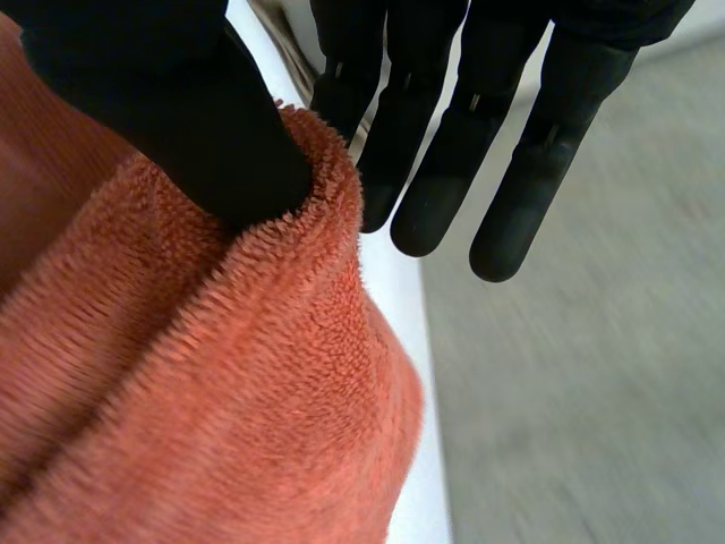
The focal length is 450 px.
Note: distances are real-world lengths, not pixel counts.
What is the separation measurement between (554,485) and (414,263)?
1.218ft

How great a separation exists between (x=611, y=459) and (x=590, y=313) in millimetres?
193

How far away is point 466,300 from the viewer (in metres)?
0.717

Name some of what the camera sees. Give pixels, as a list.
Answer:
- towel (205, 397)

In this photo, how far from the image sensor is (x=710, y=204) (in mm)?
627

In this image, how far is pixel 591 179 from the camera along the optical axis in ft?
2.356

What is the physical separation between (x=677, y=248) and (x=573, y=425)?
0.947 ft

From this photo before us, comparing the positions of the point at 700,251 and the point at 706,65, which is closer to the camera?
the point at 700,251

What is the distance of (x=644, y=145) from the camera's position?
70.6 cm

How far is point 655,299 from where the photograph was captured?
603 millimetres

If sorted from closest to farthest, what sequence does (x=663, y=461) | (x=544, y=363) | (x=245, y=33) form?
(x=245, y=33) → (x=663, y=461) → (x=544, y=363)

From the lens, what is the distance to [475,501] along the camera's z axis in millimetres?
588

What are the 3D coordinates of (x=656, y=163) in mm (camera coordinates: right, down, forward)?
(462, -162, 685)

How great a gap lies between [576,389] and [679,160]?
1.275 feet

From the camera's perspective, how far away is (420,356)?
2.125 ft

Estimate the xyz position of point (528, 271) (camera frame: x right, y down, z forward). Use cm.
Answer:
(26.5, 0.5, 69.5)

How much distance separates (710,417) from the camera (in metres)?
0.525

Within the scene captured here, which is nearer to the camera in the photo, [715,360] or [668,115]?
[715,360]
